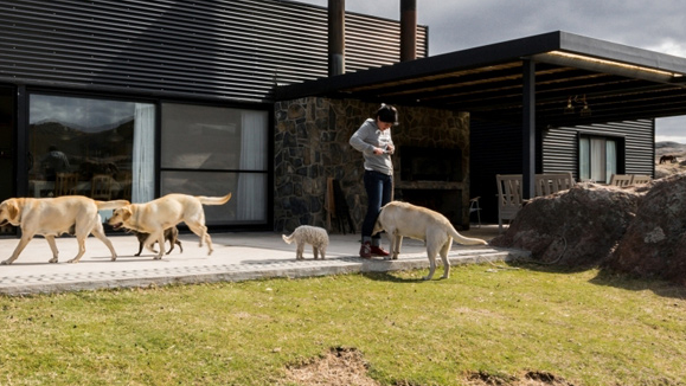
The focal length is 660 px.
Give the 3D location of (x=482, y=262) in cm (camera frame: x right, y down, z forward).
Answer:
(151, 76, 866)

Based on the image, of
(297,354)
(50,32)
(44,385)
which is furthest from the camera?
(50,32)

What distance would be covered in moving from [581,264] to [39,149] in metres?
7.38

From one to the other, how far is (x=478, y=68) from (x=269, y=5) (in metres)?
4.49

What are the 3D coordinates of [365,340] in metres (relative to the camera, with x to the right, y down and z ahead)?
(0.09, 0.95, 4.70)

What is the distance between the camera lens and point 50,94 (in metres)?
9.56

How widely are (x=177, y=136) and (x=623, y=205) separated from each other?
21.6ft

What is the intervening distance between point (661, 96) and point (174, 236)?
1039 centimetres

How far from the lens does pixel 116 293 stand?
558 cm

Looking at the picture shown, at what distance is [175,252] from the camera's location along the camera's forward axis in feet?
26.6

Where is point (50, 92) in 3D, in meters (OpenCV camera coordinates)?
(-4.60, -1.55, 9.55)

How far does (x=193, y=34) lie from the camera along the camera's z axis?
37.3 ft

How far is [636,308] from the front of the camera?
21.6ft

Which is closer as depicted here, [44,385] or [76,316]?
[44,385]

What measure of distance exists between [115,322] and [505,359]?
2546 millimetres

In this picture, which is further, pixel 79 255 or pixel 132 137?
pixel 132 137

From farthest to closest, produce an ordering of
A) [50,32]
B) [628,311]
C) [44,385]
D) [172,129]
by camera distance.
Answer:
1. [172,129]
2. [50,32]
3. [628,311]
4. [44,385]

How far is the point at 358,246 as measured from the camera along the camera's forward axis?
975 cm

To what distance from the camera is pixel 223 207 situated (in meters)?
11.9

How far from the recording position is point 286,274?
22.9 feet

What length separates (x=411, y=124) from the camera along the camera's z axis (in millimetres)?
14104

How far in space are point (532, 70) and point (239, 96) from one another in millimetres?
4937

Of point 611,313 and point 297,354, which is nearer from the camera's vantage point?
point 297,354
